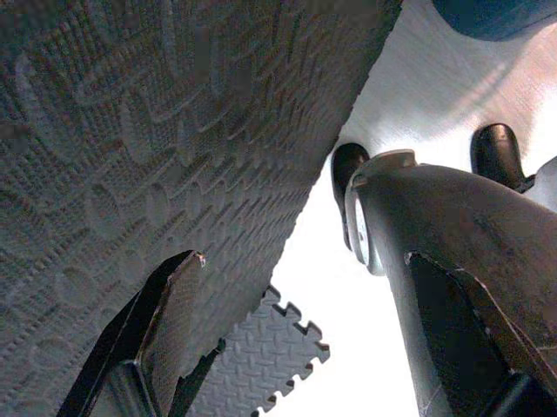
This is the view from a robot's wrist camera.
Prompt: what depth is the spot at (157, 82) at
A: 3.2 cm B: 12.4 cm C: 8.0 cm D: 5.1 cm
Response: B

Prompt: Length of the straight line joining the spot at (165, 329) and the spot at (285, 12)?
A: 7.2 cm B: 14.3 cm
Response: B

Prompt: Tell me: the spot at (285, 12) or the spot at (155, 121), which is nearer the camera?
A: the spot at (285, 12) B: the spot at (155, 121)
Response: B

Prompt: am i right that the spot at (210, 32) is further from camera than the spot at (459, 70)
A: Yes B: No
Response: B

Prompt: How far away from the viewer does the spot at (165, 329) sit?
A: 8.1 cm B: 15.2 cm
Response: A

